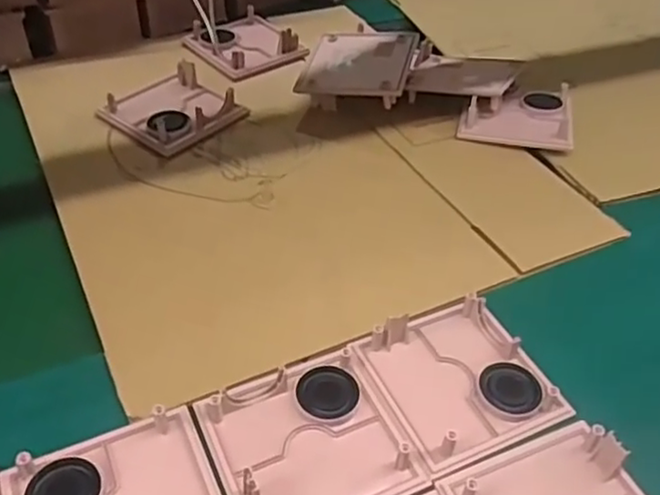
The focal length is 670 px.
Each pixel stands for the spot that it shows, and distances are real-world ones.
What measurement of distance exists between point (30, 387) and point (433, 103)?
46.1 cm

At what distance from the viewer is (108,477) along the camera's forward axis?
37.6cm

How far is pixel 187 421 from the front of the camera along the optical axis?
40.3cm

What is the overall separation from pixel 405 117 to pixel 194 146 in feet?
0.691

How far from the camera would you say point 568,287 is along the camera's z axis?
592 mm

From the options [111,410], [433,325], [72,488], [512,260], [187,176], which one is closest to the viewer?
[72,488]

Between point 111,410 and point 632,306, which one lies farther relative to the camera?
point 632,306

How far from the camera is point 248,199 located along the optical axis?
570 mm

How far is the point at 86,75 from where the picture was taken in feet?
2.341

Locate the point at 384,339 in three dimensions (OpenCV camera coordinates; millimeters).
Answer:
(36, 62, 446)

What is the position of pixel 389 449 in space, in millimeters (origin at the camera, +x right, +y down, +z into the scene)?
(35, 120, 395)

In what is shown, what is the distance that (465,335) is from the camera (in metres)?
0.460

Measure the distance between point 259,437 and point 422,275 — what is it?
0.632 feet

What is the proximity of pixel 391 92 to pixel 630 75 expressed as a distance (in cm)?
31.1

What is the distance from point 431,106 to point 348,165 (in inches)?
5.34

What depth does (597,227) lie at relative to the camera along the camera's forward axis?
1.809 ft

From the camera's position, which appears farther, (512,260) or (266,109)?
(266,109)

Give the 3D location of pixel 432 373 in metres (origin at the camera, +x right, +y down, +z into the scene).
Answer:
(0.067, 0.083, 0.438)

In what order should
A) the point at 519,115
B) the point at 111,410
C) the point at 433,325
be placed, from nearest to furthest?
the point at 111,410 → the point at 433,325 → the point at 519,115

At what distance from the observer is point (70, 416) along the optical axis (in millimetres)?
406

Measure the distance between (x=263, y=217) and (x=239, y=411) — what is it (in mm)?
195

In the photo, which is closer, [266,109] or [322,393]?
[322,393]

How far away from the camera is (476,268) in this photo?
0.522 m
